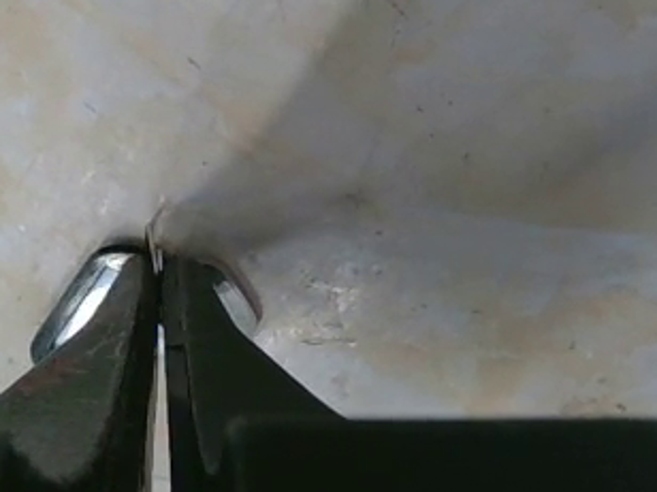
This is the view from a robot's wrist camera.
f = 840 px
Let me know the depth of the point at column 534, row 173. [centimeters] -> about 12cm
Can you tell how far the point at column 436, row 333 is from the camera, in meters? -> about 0.15m
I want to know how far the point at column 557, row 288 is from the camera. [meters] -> about 0.13m
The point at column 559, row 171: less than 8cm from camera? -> no
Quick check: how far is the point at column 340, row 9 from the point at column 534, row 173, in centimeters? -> about 4cm
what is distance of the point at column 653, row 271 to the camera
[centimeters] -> about 13cm
